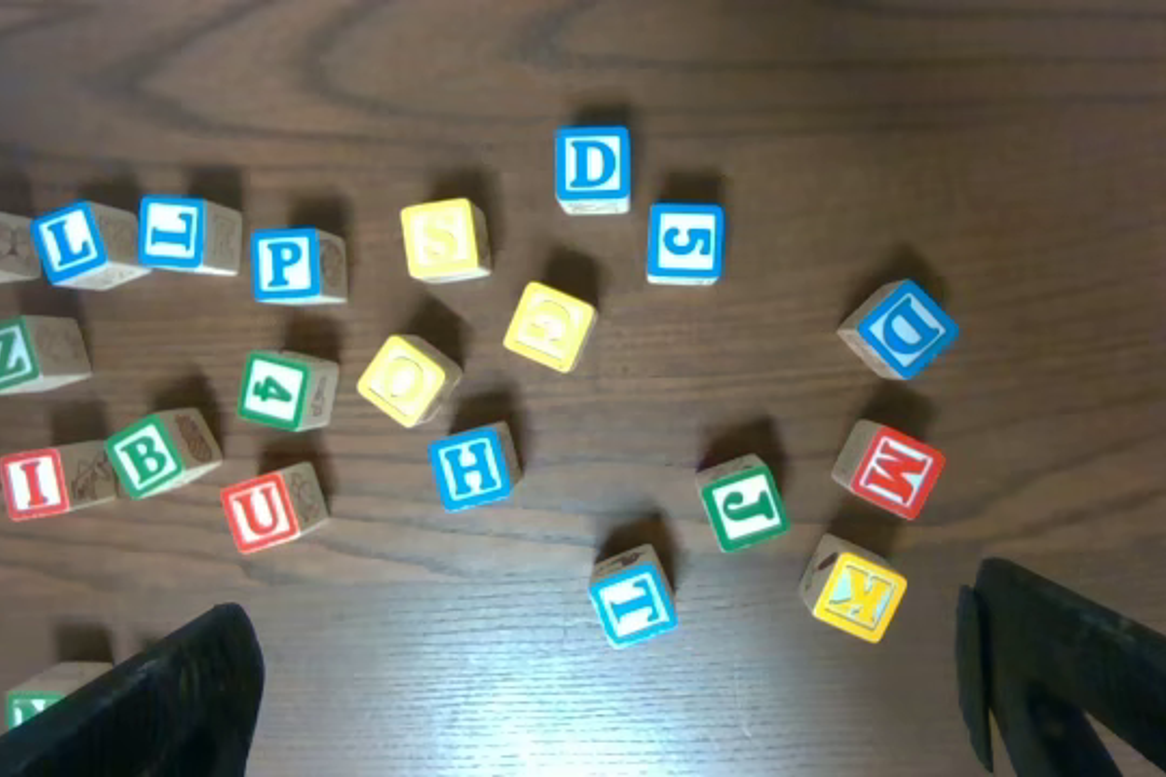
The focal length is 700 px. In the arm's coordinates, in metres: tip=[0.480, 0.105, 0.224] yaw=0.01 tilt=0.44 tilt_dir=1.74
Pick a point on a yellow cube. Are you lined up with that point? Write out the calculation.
Yellow cube: at (556, 320)
Spot straight below the gripper: (628, 464)
Error right in the image ~ -0.029 m
Error up in the image ~ 0.063 m
Image right, in the arm's axes = (cos(yaw), sin(yaw)) = (cos(0.01), sin(0.01)) = (1.000, 0.010)
Image up, in the arm's axes = (-sin(yaw), cos(yaw)) = (-0.010, 1.000)
Move = error right * image right + error up * image up = -0.029 * (1.000, 0.010) + 0.063 * (-0.010, 1.000) = (-0.030, 0.063) m
New position = tip + move = (0.480, 0.105) + (-0.030, 0.063) = (0.450, 0.168) m
Distance to move = sqrt((-0.030)**2 + 0.063**2) = 0.070 m
Lined up (within 0.02 m)? 0.070 >= 0.02, so no
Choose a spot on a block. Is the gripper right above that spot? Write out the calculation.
Block: at (901, 331)
Spot straight below the gripper: (628, 464)
Error right in the image ~ 0.111 m
Error up in the image ~ 0.060 m
Image right, in the arm's axes = (cos(yaw), sin(yaw)) = (cos(0.01), sin(0.01)) = (1.000, 0.010)
Image up, in the arm's axes = (-sin(yaw), cos(yaw)) = (-0.010, 1.000)
Move = error right * image right + error up * image up = 0.111 * (1.000, 0.010) + 0.060 * (-0.010, 1.000) = (0.110, 0.061) m
New position = tip + move = (0.480, 0.105) + (0.110, 0.061) = (0.590, 0.166) m
Distance to move = sqrt(0.110**2 + 0.061**2) = 0.126 m
Lined up (within 0.02 m)? 0.126 >= 0.02, so no
